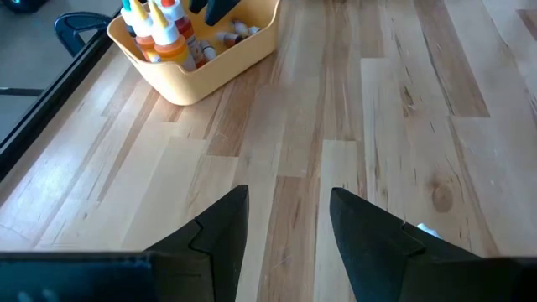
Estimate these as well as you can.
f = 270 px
Estimate the sideways and vertical offset of the bottle at (170, 42) from the gripper's line of sight.
Answer:
118 millimetres to the left and 68 millimetres up.
I need the approach-axis distance from the fingertips to the bottle at (170, 42).
Answer:
216 millimetres.
